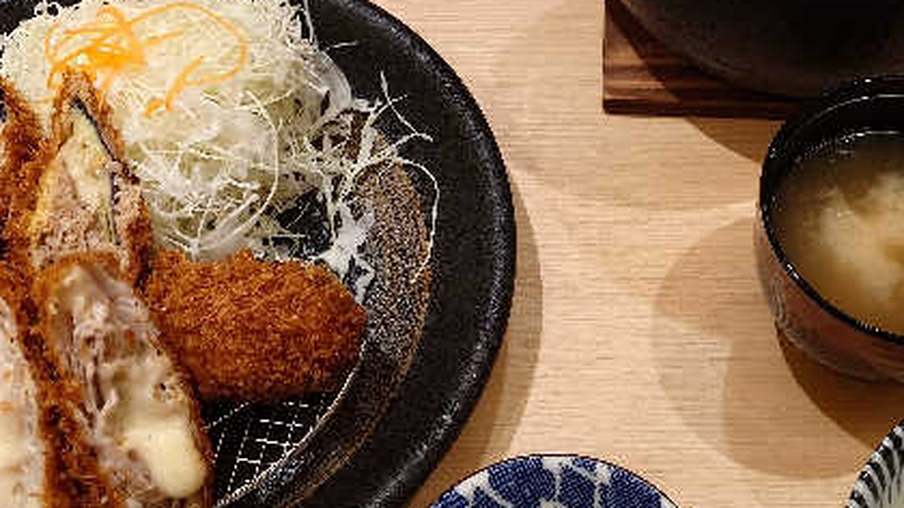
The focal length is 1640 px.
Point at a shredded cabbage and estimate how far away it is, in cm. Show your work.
Pixel: (216, 108)
Edge pixels: (44, 1), (431, 229)
Size in the image = √((431 − 44)² + (229 − 1)²) = 449 px
True size ≈ 15.6 cm
Depth = focal length × true size ÷ size in the image = 1640 × 15.6 ÷ 449 = 57.0 cm
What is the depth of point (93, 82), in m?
0.567
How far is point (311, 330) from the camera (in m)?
0.500
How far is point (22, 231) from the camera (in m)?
0.534
